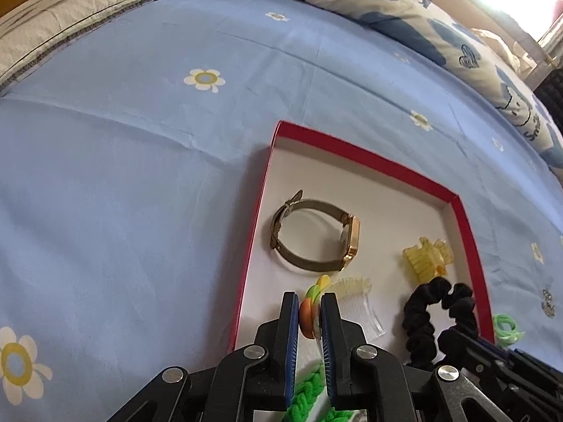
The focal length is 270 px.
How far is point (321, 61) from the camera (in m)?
0.349
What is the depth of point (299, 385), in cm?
12.9
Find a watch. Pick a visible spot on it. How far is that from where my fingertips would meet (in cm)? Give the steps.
Where the fingertips would meet: at (307, 302), depth ~ 13.1 cm
Watch: at (350, 222), depth ~ 18.6 cm
Ahead = object depth - fingertip depth = 18.6 - 13.1 = 5.5 cm
Right of the fingertips ~ 3.0 cm
Down from the fingertips ~ -4.2 cm
Distance = sqrt(ahead**2 + right**2 + down**2) = sqrt(5.5**2 + 3.0**2 + (-4.2)**2) = 7.5 cm
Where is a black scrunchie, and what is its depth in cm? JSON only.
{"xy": [458, 302], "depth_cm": 16.7}
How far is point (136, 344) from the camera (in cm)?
11.4
